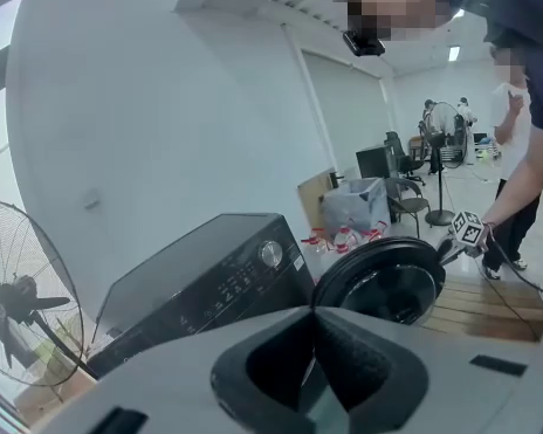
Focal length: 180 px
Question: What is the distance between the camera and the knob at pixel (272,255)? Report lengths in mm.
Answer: 458 mm

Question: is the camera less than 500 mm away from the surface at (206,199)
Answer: no

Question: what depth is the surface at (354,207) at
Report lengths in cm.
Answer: 146.6 cm

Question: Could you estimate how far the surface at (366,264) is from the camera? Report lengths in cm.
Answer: 42.5 cm

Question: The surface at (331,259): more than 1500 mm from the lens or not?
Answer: no

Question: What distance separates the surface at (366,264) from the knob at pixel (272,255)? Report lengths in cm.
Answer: 26.2 cm

